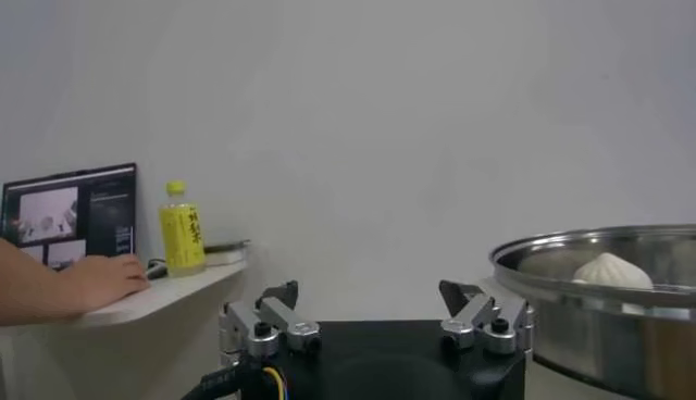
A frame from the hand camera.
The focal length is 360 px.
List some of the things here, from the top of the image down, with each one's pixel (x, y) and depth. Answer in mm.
1. black computer monitor: [59, 220], 824 mm
2. yellow bottle: [184, 250], 632 mm
3. stainless steel pot: [631, 342], 228 mm

